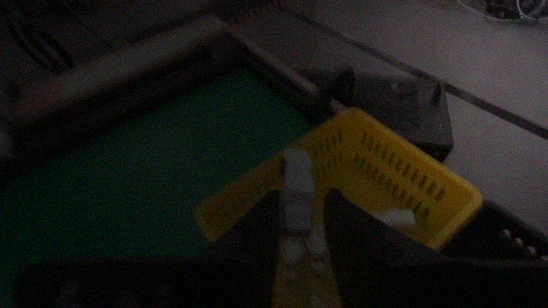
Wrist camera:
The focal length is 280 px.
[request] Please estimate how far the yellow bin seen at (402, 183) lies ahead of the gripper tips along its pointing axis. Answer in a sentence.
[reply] Ignoring sideways offset, the yellow bin seen at (402, 183) is ahead of the fingertips along the gripper's axis by 10.2 cm.
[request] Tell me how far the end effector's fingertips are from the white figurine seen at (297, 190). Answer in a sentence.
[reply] From the fingertips, the distance to the white figurine seen at (297, 190) comes to 1.4 cm.
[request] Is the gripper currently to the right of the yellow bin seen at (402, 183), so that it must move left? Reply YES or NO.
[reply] NO
